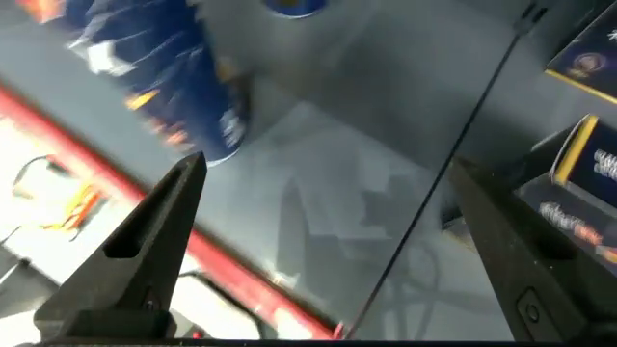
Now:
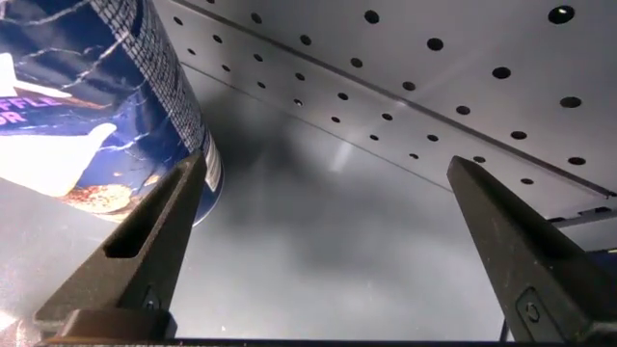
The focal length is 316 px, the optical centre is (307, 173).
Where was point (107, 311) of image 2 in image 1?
on the gripper
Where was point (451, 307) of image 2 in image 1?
[463, 67]
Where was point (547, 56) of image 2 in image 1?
out of view
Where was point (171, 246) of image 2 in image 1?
on the gripper
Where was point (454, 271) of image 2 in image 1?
[468, 47]
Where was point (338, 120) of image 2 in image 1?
out of view
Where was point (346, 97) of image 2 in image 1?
out of view
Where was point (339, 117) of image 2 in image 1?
out of view
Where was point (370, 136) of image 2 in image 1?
out of view
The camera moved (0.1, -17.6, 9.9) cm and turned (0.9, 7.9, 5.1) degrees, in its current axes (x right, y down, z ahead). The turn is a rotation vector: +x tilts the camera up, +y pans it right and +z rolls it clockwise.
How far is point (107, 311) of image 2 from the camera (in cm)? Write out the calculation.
In image 1: it moves with the camera, so can't triangulate
Depth by eye ≈ 6.1 cm
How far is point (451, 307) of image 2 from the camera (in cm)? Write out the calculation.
In image 1: (463, 67)
Lens distortion: small
With the camera's turn undone = (463, 67) rotated by (-0.9, -7.9, -5.1) degrees = (402, 67)
Shift in y = 67 - 307 = -240 px
Pixels from centre = 67 - 173 = -106 px
Depth = (focal length × move down - pixels from centre × move ahead) / shift = (316 × (-17.6) - (-106) × 9.9) / (-240) = (-5561.6 - (-1049.4)) / (-240) = -4512.2 / (-240) = 18.8 cm
